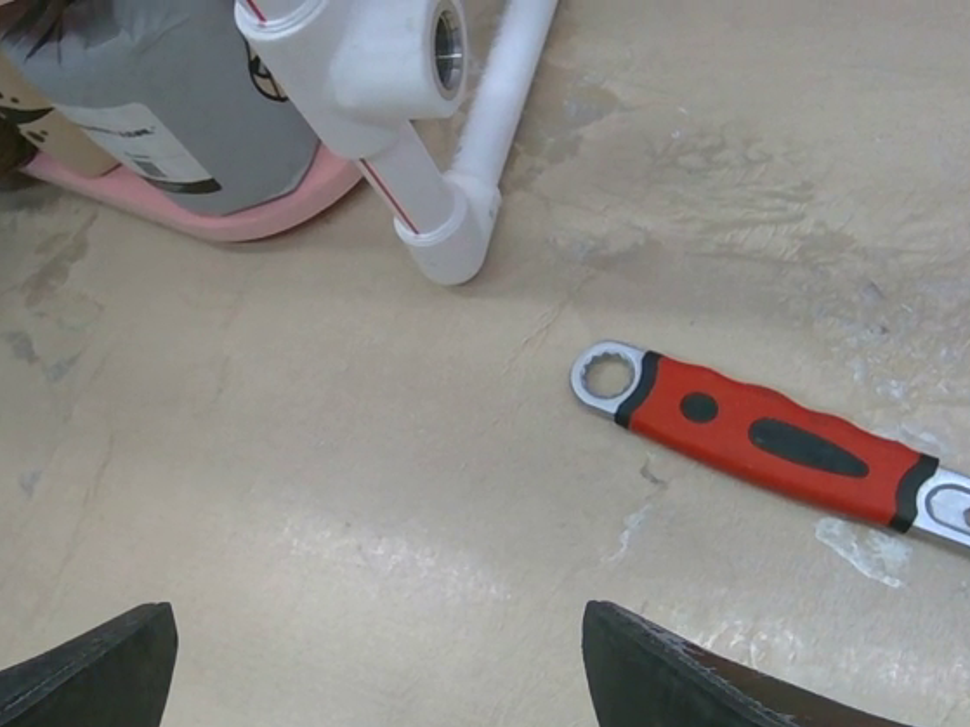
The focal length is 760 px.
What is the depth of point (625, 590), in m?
0.30
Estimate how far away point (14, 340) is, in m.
0.48
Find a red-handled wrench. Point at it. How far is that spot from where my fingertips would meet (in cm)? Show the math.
Where the fingertips would meet: at (372, 612), depth ≈ 14.6 cm
Red-handled wrench: at (792, 450), depth ≈ 27.6 cm
Forward = object depth − fingertip depth = 27.6 − 14.6 = 13.0 cm
Right of the fingertips ≈ 15.3 cm
Down from the fingertips ≈ -2.7 cm
Distance = √(forward² + right² + down²) = √(13.0² + 15.3² + (-2.7)²) = 20.3 cm
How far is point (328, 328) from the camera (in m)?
0.39
